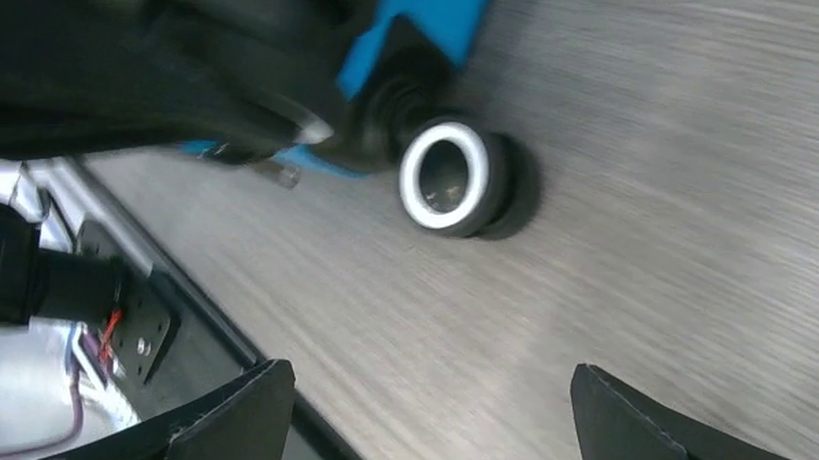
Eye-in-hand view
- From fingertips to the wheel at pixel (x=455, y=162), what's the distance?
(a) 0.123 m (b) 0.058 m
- (a)
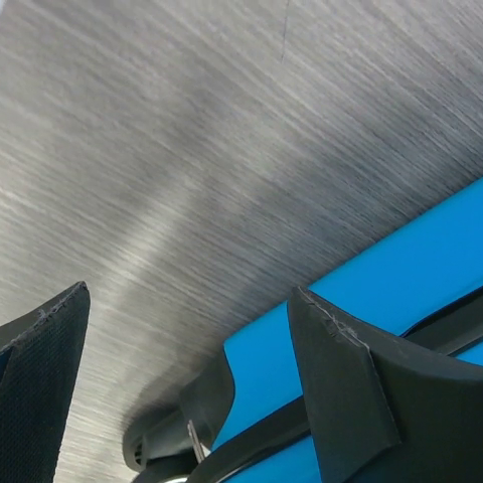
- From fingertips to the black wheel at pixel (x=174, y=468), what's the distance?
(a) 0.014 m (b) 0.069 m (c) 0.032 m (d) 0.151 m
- (d)
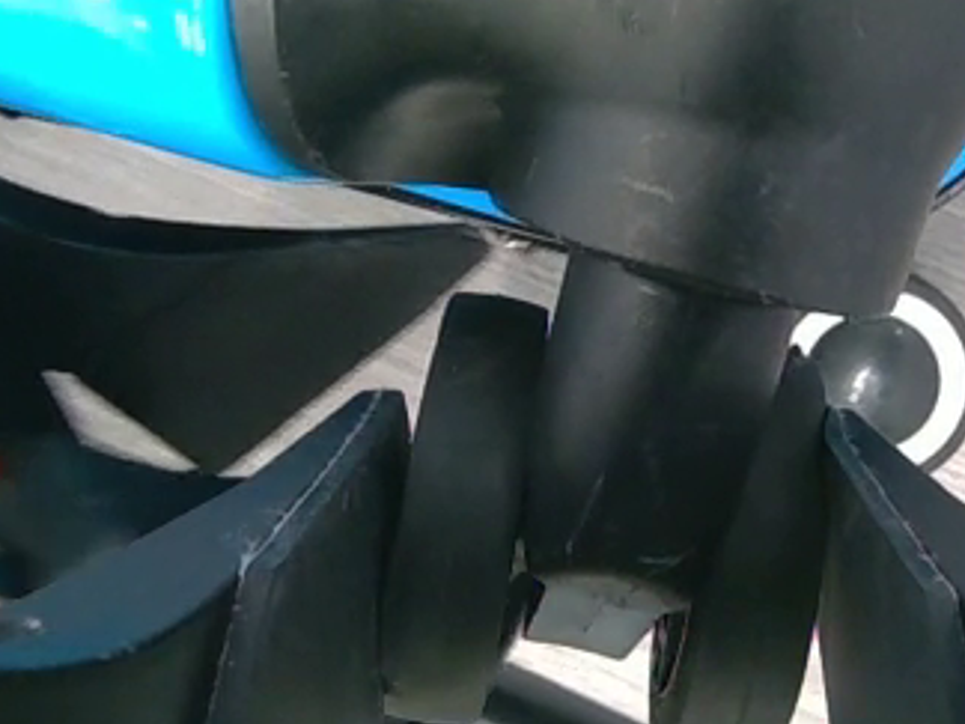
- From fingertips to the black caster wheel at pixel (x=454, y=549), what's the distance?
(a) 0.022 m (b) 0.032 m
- (b)
